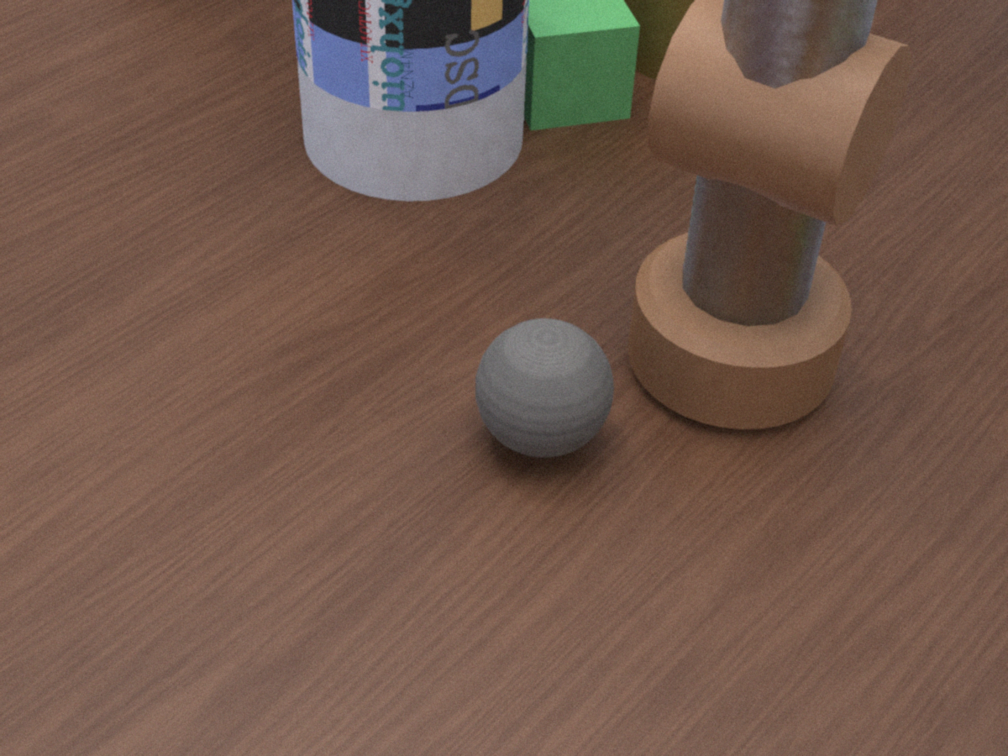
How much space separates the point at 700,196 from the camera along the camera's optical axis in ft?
1.389

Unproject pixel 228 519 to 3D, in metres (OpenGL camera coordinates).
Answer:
(-0.082, -0.042, -0.421)

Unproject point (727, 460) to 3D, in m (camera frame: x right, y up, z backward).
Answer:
(0.070, -0.026, -0.445)

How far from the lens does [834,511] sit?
1.413ft

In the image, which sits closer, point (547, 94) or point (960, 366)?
point (960, 366)

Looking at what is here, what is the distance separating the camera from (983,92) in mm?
605

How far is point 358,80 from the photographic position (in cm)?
50.5

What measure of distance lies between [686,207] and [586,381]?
0.147 m

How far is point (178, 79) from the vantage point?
595 millimetres

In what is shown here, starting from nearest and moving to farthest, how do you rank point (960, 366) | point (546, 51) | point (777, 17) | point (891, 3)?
point (777, 17) < point (960, 366) < point (546, 51) < point (891, 3)

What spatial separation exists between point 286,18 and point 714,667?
378mm

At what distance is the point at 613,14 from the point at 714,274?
172 millimetres

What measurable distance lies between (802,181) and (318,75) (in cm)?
20.6

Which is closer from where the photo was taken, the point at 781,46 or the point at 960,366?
the point at 781,46

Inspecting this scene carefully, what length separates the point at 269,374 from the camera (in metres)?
0.467

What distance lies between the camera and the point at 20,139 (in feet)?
1.836

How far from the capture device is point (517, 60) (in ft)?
1.722
